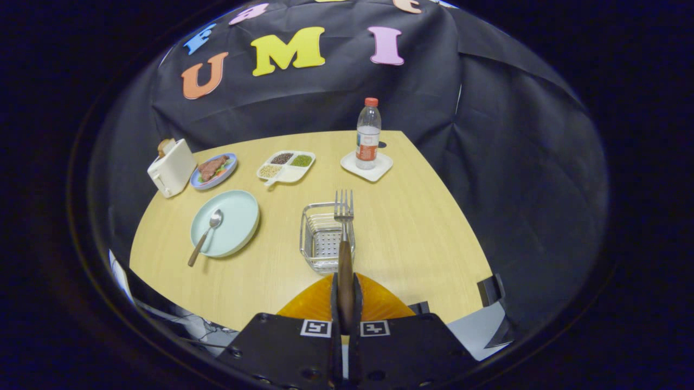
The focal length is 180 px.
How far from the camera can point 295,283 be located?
0.270 metres

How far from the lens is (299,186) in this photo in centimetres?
45.9

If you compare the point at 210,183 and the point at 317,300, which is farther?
the point at 210,183

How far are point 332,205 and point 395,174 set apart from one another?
283 mm

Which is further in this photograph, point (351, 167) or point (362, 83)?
point (362, 83)

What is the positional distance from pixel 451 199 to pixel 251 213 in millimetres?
519

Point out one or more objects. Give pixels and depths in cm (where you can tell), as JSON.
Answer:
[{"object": "plate", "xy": [238, 216], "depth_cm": 36.6}, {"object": "wire cutlery holder", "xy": [325, 238]}, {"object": "spoon", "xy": [206, 234], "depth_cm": 31.2}]

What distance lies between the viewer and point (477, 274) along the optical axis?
265 mm

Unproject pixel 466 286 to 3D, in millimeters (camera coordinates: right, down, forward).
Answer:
(232, 203, 250)

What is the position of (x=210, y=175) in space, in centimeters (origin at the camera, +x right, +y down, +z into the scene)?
(-49.8, -9.6, 45.8)

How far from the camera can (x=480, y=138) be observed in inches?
25.87

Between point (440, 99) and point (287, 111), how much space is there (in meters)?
0.811

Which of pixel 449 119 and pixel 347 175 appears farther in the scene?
pixel 449 119

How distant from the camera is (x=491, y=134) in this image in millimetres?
581

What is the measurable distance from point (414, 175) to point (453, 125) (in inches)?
26.00

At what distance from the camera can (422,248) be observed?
0.324 m

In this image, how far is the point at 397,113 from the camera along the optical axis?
2.636 ft

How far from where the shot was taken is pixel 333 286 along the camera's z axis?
0.111 metres
